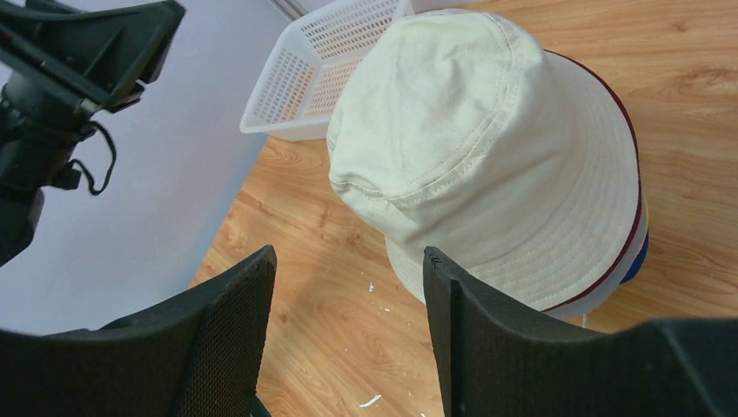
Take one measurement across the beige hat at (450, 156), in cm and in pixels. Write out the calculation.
Actual span ~ 20.2 cm
Endpoints: (327, 143), (638, 177)
Apparent span = sqrt((638 - 327)**2 + (177 - 143)**2) = 313 px
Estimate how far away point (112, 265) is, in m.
0.742
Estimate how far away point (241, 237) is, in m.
0.766
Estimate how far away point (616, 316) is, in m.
0.320
